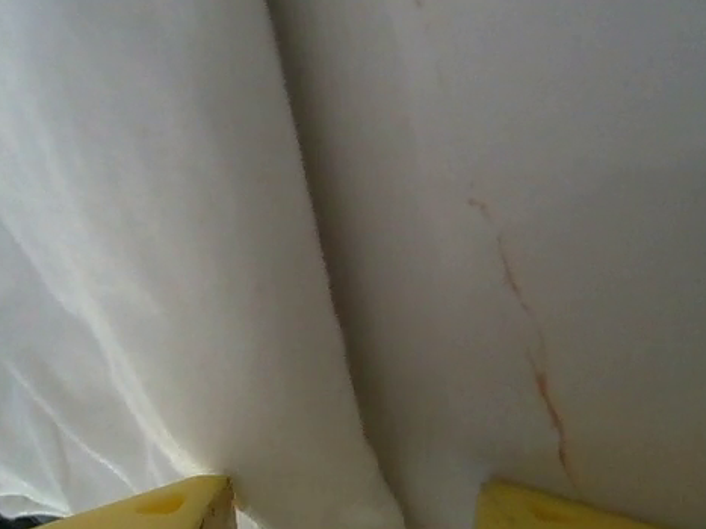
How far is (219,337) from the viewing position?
0.304 feet

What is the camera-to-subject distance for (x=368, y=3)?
0.227 ft

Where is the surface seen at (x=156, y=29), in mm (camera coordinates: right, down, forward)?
(-26, -31, 81)

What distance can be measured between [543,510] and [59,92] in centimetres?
9.9

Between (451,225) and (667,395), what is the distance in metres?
0.030

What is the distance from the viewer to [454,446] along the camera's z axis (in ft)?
0.278

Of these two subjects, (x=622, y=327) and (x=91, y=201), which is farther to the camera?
(x=91, y=201)

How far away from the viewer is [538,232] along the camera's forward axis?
65mm

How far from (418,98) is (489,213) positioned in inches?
0.61

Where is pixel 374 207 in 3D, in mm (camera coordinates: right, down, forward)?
(3, -7, 79)

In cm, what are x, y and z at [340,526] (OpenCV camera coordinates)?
(-0.2, 4.3, 9.6)

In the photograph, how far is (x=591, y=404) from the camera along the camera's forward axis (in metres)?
0.068

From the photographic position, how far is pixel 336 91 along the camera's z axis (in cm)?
7.7

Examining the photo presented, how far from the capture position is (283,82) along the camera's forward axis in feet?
0.265

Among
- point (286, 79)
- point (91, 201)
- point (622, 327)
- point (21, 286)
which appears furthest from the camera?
point (21, 286)

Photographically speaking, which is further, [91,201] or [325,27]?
[91,201]

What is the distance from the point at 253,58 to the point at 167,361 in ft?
0.178

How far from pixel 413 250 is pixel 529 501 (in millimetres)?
38

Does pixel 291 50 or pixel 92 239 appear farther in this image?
pixel 92 239

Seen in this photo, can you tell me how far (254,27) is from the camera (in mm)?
77

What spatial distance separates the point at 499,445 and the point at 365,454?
2.5cm

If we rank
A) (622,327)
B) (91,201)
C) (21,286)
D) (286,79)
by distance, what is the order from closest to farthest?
(622,327)
(286,79)
(91,201)
(21,286)

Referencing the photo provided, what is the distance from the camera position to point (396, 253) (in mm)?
79
